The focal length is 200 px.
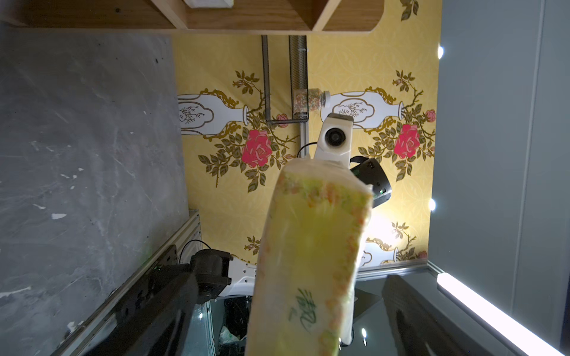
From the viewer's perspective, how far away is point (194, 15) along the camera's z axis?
212 mm

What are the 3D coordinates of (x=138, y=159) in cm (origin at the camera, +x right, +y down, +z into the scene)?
(-29.4, -2.5, 39.6)

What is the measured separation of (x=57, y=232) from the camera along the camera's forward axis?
23.6 cm

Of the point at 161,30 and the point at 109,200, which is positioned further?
the point at 109,200

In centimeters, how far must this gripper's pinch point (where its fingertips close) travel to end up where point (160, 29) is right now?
26.8

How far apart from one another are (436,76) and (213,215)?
98.5 cm

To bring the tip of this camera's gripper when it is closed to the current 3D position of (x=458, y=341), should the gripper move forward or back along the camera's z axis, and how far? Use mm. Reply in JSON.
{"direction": "back", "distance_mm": 35}

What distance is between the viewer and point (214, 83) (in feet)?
2.21

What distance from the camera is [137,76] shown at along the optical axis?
0.41m

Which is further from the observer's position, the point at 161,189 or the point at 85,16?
the point at 161,189

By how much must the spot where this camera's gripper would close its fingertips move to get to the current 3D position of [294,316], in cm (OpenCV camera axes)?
(0.4, 1.6, 0.3)

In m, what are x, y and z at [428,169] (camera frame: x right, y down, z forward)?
(0.580, -0.011, 0.813)

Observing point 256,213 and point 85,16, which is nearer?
point 85,16

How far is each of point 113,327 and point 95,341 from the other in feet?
0.11

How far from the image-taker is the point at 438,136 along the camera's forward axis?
2.586 ft

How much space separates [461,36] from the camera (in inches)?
26.71

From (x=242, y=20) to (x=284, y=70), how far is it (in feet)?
1.63

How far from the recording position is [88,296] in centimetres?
27.1

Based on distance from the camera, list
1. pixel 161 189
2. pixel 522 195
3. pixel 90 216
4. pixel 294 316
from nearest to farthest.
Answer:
1. pixel 294 316
2. pixel 90 216
3. pixel 161 189
4. pixel 522 195

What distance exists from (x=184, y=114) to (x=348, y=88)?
0.59 m

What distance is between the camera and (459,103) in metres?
0.70

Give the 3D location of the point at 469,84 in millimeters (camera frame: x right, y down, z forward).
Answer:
(619, -277, 670)

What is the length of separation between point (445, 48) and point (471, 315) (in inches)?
33.72

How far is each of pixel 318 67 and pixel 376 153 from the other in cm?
37.4

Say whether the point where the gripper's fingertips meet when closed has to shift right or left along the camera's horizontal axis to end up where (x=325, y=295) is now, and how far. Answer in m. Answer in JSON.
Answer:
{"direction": "right", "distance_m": 0.018}

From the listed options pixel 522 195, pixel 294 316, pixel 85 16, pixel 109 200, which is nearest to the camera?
pixel 294 316

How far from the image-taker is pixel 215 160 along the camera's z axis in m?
0.70
